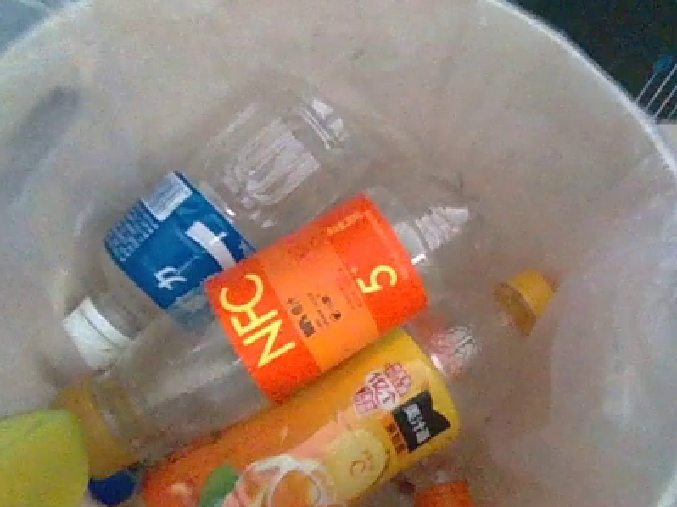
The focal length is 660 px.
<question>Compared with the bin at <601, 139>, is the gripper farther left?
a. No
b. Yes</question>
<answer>b.</answer>
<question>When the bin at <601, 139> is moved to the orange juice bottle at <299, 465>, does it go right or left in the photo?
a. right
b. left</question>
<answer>b.</answer>
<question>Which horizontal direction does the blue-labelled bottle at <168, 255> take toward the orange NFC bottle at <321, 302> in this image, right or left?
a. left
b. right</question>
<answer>b.</answer>
